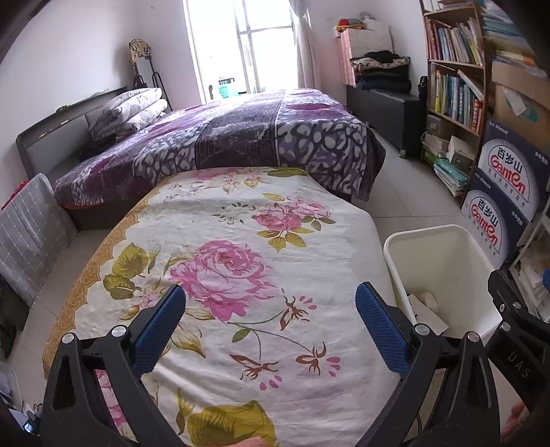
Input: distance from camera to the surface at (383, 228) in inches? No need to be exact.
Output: 27 inches
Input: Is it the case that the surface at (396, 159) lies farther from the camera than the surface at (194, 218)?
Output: Yes
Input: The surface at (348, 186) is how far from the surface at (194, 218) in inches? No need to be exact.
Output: 16 inches
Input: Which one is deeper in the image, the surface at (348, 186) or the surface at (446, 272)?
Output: The surface at (348, 186)
